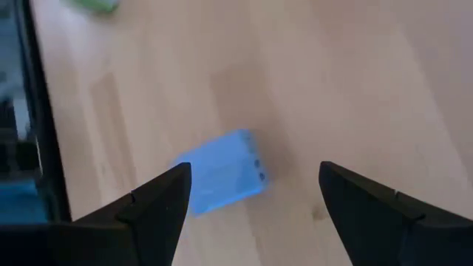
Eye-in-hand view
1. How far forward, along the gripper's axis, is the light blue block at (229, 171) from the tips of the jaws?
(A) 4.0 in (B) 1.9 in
B
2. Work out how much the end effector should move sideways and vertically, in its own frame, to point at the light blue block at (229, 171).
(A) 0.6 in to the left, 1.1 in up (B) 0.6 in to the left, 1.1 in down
B
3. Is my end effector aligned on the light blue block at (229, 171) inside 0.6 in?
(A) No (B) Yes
A
